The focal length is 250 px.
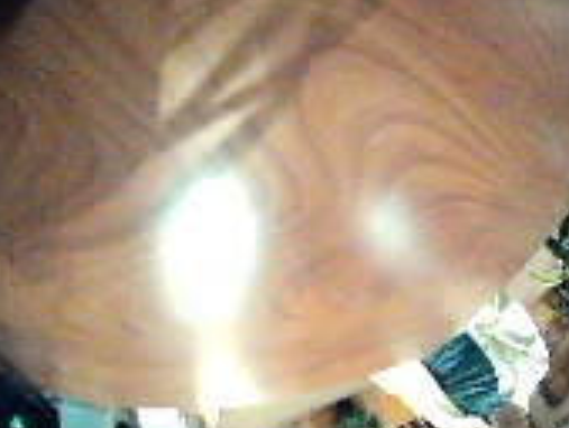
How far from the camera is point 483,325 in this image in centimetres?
58.8

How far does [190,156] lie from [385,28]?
65 millimetres

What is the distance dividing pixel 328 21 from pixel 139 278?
0.107m

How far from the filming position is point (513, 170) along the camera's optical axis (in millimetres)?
101

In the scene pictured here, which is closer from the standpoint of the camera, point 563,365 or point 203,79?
point 203,79

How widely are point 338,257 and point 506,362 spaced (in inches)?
33.45

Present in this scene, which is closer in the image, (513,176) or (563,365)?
(513,176)

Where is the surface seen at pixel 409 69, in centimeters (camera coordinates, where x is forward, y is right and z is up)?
(6.4, 3.6, 4.5)

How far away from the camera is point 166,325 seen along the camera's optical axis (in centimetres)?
11.7

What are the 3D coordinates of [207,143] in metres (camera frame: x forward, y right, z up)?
(0.071, -0.022, 0.019)

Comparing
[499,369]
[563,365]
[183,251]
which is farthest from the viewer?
[563,365]

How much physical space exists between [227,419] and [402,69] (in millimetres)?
3470

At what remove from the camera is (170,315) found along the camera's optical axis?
11.2 centimetres

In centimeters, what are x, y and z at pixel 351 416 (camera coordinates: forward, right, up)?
(338.0, 87.0, -334.4)

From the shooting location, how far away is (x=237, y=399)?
0.682 feet

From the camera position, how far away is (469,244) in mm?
136

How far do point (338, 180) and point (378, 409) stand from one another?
5090 mm

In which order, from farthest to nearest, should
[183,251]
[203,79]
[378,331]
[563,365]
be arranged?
[563,365]
[378,331]
[183,251]
[203,79]

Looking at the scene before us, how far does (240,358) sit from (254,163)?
0.440 feet

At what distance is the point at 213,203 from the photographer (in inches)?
3.26

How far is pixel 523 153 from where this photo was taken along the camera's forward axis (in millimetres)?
95

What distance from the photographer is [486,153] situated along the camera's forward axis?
0.090m
